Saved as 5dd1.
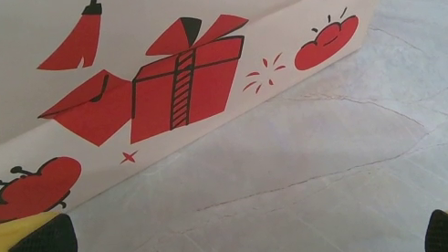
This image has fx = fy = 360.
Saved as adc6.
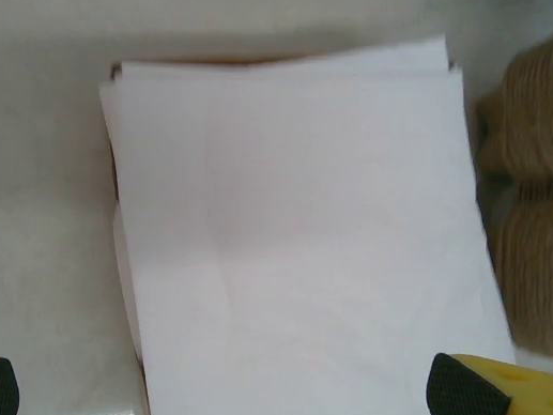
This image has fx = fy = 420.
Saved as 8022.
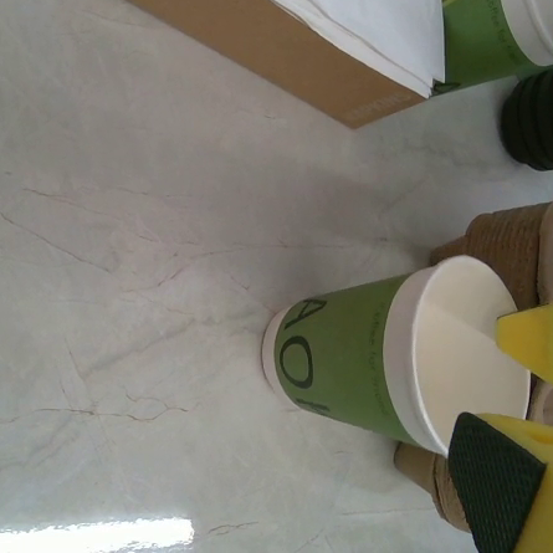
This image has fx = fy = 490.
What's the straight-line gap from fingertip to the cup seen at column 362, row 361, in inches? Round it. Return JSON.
{"value_in": 5}
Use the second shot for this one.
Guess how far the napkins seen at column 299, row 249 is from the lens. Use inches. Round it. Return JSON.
{"value_in": 8}
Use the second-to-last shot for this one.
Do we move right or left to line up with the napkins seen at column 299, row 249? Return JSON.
{"value": "right"}
